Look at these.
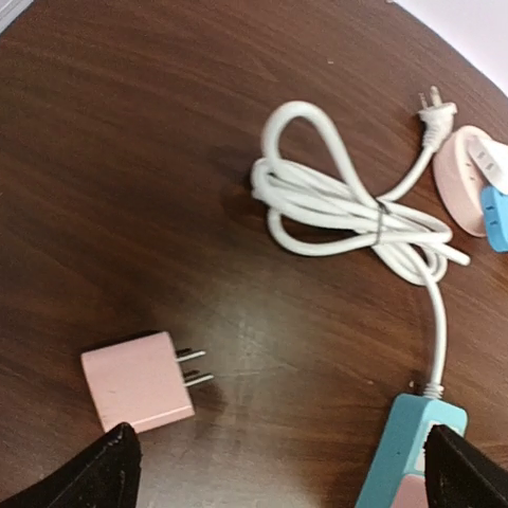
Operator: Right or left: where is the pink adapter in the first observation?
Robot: Left
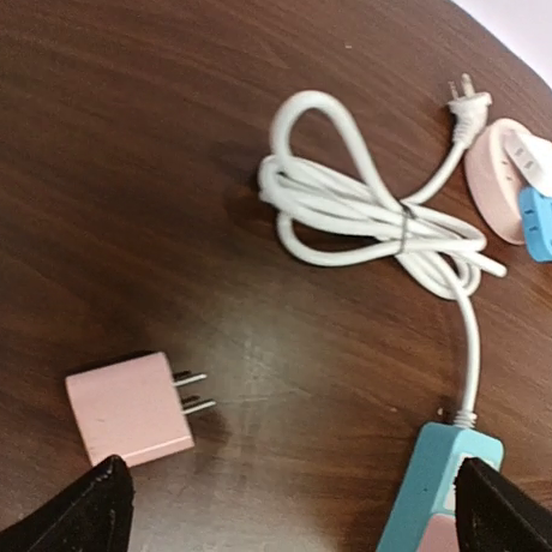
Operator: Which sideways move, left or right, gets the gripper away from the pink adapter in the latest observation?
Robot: Right
